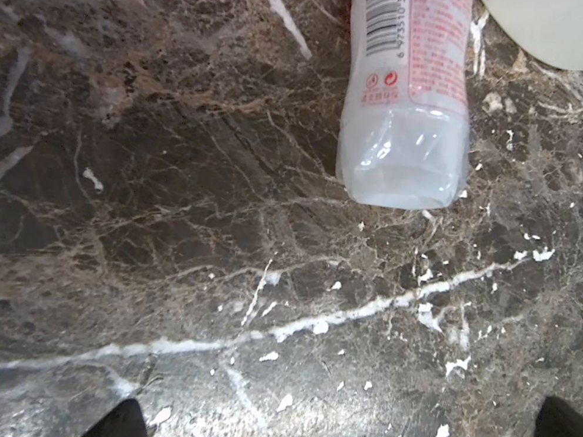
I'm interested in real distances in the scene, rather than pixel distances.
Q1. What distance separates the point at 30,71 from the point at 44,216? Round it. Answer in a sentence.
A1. The direct distance between the point at 30,71 and the point at 44,216 works out to 0.05 meters.

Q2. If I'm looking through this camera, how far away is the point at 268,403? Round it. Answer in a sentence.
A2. The point at 268,403 lies at roughly 0.19 meters from the camera.

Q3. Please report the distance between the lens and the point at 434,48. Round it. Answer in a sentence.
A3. The scene depth at the point at 434,48 is 0.15 meters.

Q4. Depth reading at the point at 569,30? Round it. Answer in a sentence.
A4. Measured from the camera, the point at 569,30 is 0.20 meters away.

